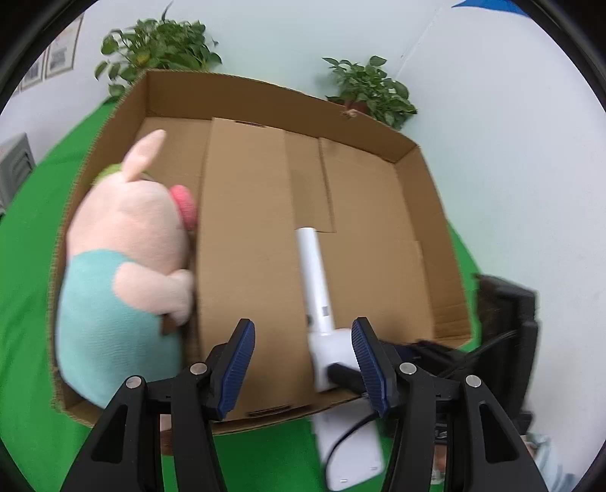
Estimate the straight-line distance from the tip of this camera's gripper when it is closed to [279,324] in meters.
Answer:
0.043

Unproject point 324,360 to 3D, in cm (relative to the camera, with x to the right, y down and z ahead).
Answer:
(1.7, 8.1, 17.8)

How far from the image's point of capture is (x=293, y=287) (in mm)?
183

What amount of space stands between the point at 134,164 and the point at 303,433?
0.275 meters

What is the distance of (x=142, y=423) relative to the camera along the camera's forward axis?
0.151ft

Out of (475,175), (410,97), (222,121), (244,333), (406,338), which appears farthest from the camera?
(410,97)

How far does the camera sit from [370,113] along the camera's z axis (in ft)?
2.532

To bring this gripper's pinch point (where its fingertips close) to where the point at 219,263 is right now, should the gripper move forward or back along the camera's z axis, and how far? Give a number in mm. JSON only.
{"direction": "forward", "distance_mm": 31}

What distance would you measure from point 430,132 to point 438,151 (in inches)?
3.58

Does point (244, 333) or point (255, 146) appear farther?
point (255, 146)

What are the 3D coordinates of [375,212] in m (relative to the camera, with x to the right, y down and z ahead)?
(0.111, -0.075, 0.337)

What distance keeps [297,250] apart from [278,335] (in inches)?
2.81

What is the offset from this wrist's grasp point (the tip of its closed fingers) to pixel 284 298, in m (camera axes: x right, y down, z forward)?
(-0.014, -0.007, 0.046)

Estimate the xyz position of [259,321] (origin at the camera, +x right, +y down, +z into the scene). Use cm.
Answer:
(-3.1, 4.3, 16.2)

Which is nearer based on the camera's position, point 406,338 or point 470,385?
point 470,385

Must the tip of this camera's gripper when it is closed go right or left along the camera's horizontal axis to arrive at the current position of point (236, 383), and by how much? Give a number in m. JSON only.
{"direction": "left", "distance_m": 0.026}

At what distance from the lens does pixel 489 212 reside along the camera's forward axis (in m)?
0.548

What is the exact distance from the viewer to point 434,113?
65.2cm

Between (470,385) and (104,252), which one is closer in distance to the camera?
(470,385)

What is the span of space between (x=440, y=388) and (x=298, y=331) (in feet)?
0.393

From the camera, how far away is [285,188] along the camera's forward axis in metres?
0.208

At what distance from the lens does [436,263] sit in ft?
1.072

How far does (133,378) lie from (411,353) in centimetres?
22.1

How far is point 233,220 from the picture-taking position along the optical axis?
0.578ft

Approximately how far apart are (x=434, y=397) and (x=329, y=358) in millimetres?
130

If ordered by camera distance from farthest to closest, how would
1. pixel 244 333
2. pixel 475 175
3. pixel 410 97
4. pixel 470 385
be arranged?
pixel 410 97, pixel 475 175, pixel 244 333, pixel 470 385

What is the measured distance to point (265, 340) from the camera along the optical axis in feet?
0.523
